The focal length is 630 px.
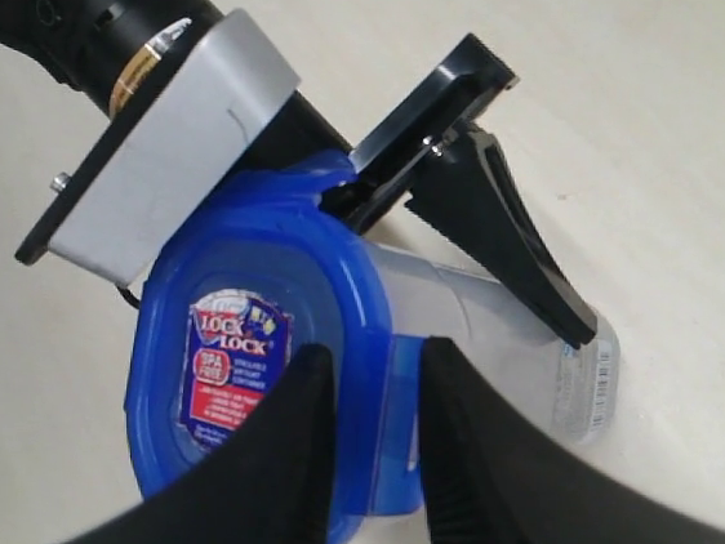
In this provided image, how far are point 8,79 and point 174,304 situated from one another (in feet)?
1.153

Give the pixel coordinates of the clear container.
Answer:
(480,315)

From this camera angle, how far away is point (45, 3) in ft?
0.517

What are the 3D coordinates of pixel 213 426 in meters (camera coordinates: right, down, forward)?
(-0.032, 0.033, 0.136)

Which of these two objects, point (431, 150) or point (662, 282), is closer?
point (431, 150)

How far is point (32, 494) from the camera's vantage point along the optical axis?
0.341 meters

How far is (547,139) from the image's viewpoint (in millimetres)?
285

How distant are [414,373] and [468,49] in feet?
0.243

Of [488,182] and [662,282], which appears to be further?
[662,282]

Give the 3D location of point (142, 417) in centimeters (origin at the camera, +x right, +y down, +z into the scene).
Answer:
(-4.8, 3.2, 14.1)

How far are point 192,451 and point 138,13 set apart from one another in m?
0.105

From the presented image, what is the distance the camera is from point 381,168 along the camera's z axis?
0.148 meters

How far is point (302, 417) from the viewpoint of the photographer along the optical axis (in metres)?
0.088

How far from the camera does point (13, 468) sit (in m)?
0.349

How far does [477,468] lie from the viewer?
0.244 feet

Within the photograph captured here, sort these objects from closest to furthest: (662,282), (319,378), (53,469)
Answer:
(319,378) < (662,282) < (53,469)

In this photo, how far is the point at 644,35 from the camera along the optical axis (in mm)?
280

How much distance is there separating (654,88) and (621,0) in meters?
0.045
